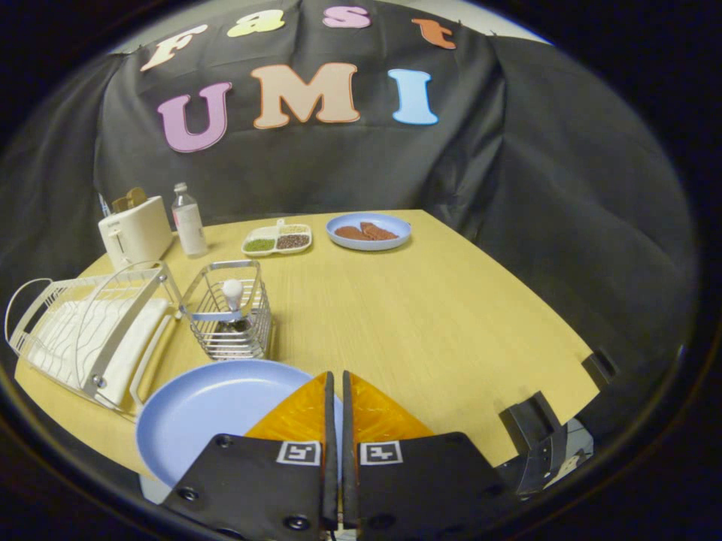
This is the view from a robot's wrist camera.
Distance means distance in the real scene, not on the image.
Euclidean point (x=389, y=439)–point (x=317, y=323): 267mm
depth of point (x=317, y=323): 328mm
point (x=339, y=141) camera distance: 704mm
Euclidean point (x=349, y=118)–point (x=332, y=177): 251mm
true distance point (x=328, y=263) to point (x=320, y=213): 421mm
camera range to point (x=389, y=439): 71mm
